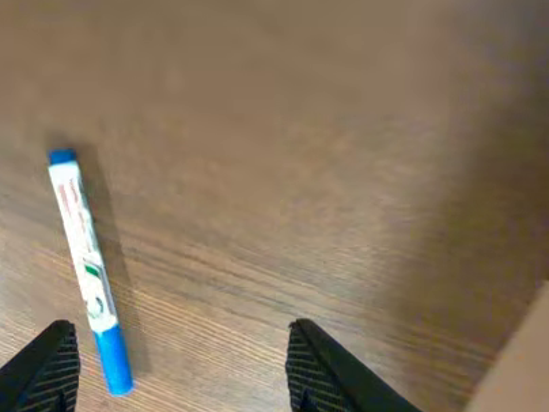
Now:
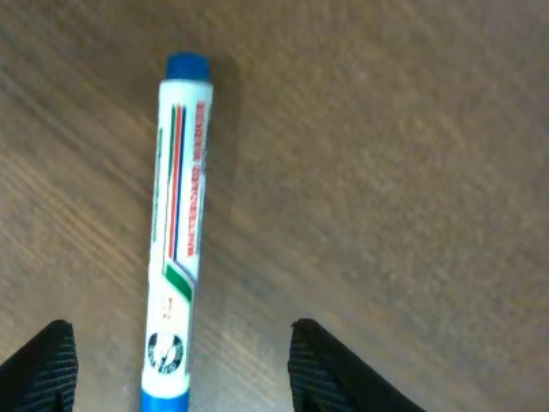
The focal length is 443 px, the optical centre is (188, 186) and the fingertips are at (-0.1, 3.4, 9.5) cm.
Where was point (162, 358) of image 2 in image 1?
[93, 311]
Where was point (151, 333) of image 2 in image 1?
[85, 300]
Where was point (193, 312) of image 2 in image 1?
[105, 282]
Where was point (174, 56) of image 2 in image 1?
[51, 153]
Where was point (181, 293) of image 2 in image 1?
[91, 273]
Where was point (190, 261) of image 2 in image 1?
[91, 255]
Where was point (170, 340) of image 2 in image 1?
[94, 300]
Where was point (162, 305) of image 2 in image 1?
[86, 283]
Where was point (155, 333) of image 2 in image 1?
[86, 299]
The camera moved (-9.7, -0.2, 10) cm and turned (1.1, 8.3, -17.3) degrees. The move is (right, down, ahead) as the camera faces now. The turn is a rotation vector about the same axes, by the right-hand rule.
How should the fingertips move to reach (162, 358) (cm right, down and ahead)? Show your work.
In image 1: (93, 311)
Lens distortion: small
With the camera's turn undone = (93, 311) rotated by (-1.1, -8.3, 17.3) degrees = (-13, 281)
Disparity in x = -13 − 162 = -175 px
Pixels from centre = -13 − 188 = -201 px
Depth = (focal length × move right − pixels from centre × move ahead) ÷ disparity = (443 × (-9.7) − (-201) × 10) ÷ (-175) = (-4297.1 − (-2010)) ÷ (-175) = -2287.1 ÷ (-175) = 13.1 cm
Right of the camera = (x − centre x) × depth ÷ focal length = (162 − 188) × 13.1 ÷ 443 = -0.8 cm
Down from the camera = (y − centre y) × depth ÷ focal length = (358 − 186) × 13.1 ÷ 443 = 5.1 cm
Offset = (right, down, depth) − fingertips = (-0.8, 5.1, 13.1) − (-0.1, 3.4, 9.5) = (-0.7, 1.7, 3.6) cm
Between the fingers? no
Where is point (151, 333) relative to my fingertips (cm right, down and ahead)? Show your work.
In image 1: (85, 300)
Lens distortion: small
With the camera's turn undone = (85, 300) rotated by (-1.1, -8.3, 17.3) degrees = (-18, 267)
Disparity in x = -18 − 151 = -169 px
Pixels from centre = -18 − 188 = -206 px
Depth = (focal length × move right − pixels from centre × move ahead) ÷ disparity = (443 × (-9.7) − (-206) × 10) ÷ (-169) = (-4297.1 − (-2060)) ÷ (-169) = -2237.1 ÷ (-169) = 13.2 cm
Right of the camera = (x − centre x) × depth ÷ focal length = (151 − 188) × 13.2 ÷ 443 = -1.1 cm
Down from the camera = (y − centre y) × depth ÷ focal length = (333 − 186) × 13.2 ÷ 443 = 4.4 cm
Offset = (right, down, depth) − fingertips = (-1.1, 4.4, 13.2) − (-0.1, 3.4, 9.5) = (-1.0, 1.0, 3.7) cm
Between the fingers? no
